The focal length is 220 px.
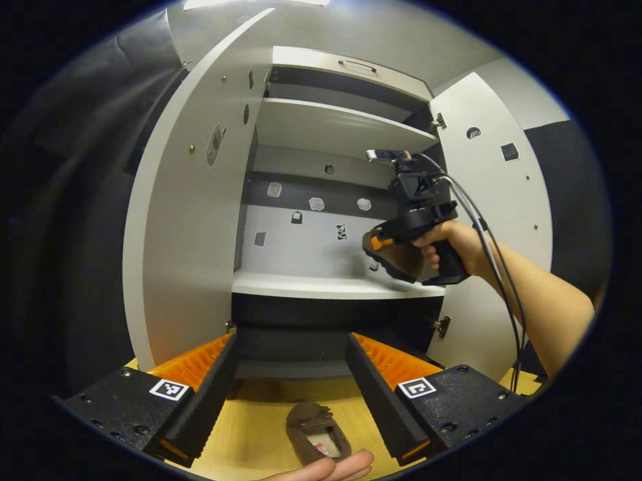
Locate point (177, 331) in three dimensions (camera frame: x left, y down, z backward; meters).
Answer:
(0.098, 0.074, -0.112)

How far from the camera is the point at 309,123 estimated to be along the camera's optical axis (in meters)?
0.478

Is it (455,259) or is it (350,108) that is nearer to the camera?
(455,259)

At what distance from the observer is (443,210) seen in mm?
277

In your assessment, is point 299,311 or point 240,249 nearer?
point 240,249

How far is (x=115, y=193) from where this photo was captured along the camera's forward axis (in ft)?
1.309

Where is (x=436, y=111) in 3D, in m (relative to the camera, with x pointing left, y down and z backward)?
(-0.349, -0.413, -0.434)

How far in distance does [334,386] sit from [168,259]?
54.7 cm

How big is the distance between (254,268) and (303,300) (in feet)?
0.596

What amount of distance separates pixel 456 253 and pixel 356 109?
59.7 cm

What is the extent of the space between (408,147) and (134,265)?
2.227 ft

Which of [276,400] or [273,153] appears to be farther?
[273,153]

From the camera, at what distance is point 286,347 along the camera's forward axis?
0.448 meters

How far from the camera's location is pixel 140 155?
0.475 m

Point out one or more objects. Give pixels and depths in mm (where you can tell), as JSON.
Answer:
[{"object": "wooden floor", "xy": [257, 421]}, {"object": "cabinet", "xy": [331, 200], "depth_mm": 642}]

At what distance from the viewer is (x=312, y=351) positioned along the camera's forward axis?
44.2 cm

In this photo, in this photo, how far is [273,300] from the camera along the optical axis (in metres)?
0.594

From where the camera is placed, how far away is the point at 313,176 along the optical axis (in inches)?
24.80
